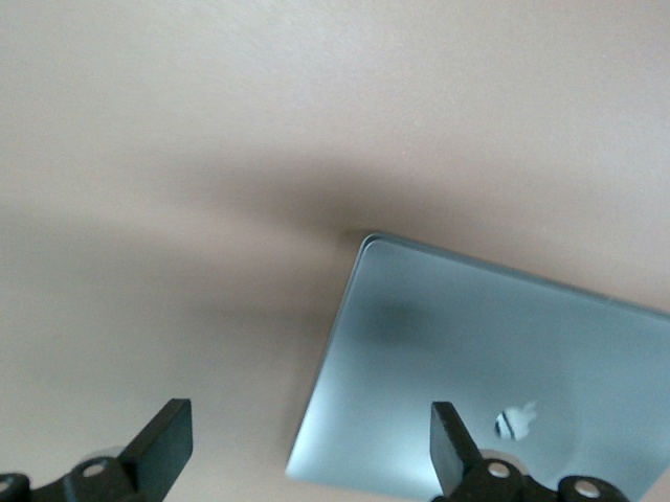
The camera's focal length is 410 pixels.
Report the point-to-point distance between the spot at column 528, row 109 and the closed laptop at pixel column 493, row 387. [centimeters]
19.4
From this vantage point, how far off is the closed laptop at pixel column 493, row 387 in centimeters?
29.8
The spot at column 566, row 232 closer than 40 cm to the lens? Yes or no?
Yes
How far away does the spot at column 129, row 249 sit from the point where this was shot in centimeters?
25.3
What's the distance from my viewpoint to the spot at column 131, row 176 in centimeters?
23.8
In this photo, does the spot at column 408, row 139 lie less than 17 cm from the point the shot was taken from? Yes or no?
No
